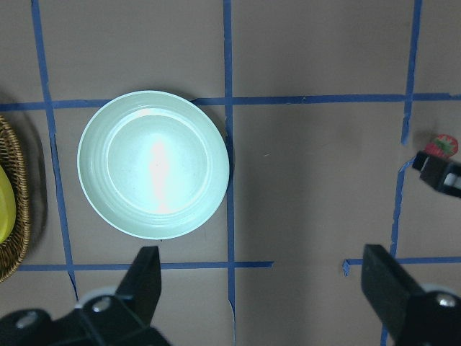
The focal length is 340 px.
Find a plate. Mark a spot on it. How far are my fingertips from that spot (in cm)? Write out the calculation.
Where the fingertips would meet: pixel (260, 253), depth ≈ 15.9 cm
Plate: pixel (154, 163), depth ≈ 45.7 cm
Ahead = object depth - fingertip depth = 45.7 - 15.9 = 29.8 cm
Right of the fingertips ≈ -12.2 cm
Down from the fingertips ≈ -5.0 cm
Distance = √(ahead² + right² + down²) = √(29.8² + (-12.2)² + (-5.0)²) = 32.6 cm
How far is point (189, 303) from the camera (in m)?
0.513
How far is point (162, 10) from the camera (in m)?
0.418
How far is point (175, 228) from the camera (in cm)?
46.7
